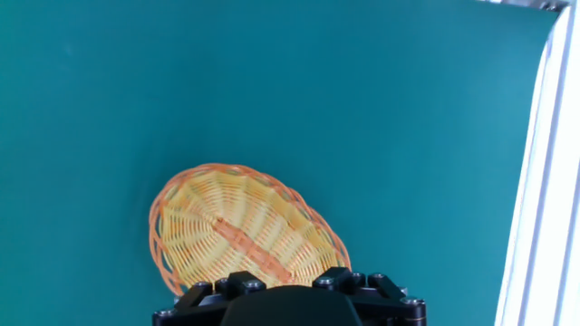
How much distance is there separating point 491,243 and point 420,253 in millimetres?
82

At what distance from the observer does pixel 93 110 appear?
1.423ft

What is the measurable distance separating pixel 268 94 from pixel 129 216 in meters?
0.20

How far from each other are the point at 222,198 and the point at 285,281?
0.361 feet

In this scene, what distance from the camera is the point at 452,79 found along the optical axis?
17.99 inches

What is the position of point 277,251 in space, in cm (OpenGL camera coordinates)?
(-1.7, -8.7, -43.3)

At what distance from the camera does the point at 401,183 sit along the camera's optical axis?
45.2cm

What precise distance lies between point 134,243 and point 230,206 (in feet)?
0.36

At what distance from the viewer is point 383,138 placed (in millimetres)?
452

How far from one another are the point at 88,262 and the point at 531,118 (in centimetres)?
50.8

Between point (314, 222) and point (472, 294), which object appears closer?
point (314, 222)

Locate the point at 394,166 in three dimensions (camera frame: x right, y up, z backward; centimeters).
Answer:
(11.2, 0.3, -45.2)

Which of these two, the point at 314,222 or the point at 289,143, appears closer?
the point at 314,222

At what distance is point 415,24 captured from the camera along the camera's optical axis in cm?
45.5

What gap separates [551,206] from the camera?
46.1 centimetres

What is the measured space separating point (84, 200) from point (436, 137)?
38.5 centimetres

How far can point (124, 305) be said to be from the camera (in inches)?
17.03

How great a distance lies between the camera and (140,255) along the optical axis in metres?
0.43

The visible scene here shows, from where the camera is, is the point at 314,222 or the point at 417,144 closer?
the point at 314,222

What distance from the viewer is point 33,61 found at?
43.1 cm

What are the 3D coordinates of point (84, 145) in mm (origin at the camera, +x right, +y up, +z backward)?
(-220, 25, -433)
